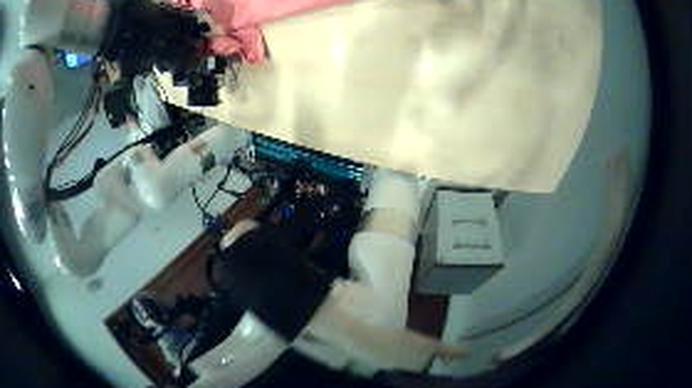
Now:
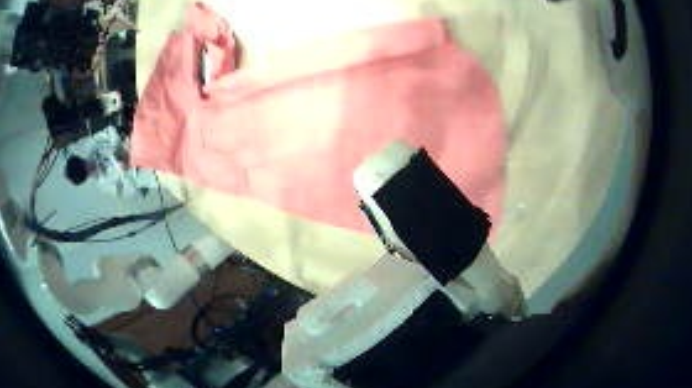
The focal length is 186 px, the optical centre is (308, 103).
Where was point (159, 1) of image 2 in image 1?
out of view
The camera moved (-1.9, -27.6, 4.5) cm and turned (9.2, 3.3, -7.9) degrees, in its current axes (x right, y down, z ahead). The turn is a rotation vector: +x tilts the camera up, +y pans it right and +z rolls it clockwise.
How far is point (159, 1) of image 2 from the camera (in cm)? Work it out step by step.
Match in image 1: out of view, so can't triangulate
Depth ≈ 35.8 cm
